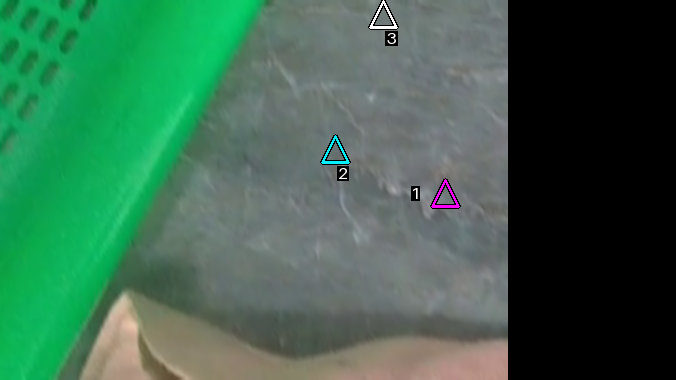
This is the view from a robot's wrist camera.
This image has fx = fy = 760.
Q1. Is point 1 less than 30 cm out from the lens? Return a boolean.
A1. True

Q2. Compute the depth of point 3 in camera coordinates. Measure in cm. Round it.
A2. 26

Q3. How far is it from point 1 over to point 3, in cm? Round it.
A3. 6

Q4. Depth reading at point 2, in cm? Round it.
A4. 25

